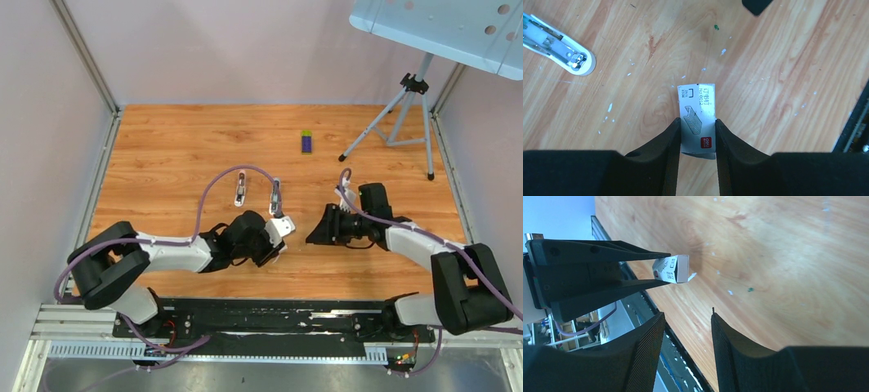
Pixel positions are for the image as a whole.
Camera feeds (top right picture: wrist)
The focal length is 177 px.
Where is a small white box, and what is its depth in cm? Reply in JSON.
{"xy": [696, 107], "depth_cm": 13.7}
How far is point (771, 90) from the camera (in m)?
0.171
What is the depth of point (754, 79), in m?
0.172
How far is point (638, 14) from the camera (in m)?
0.177
